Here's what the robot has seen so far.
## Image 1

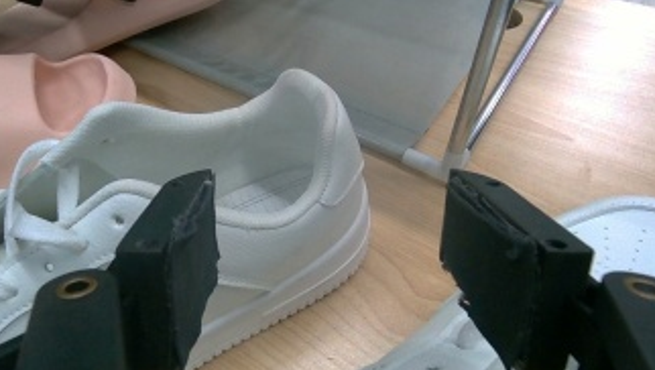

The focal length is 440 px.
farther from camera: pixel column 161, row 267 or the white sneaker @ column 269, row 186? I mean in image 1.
the white sneaker @ column 269, row 186
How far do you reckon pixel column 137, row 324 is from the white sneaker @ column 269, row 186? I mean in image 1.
176 mm
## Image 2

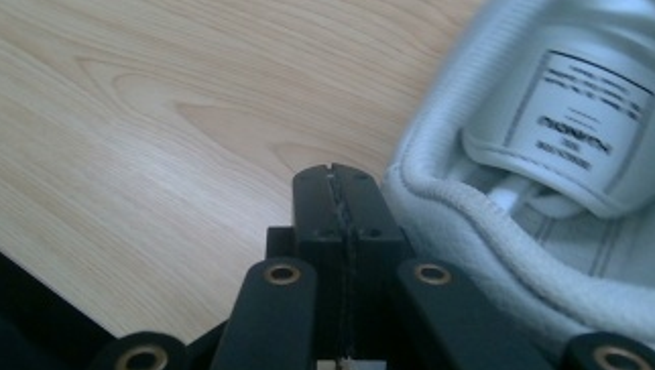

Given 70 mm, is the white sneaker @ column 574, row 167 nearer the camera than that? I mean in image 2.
nope
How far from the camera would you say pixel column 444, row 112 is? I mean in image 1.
325 mm
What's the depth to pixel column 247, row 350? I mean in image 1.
216 mm
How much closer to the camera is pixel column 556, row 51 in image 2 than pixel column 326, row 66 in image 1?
201 mm
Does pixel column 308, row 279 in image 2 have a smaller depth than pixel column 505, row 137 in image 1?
yep
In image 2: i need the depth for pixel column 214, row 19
253 mm
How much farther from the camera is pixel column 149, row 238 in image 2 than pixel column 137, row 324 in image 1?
117 mm
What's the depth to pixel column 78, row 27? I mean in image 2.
248 mm
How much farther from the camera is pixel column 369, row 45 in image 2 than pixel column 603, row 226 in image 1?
48 mm
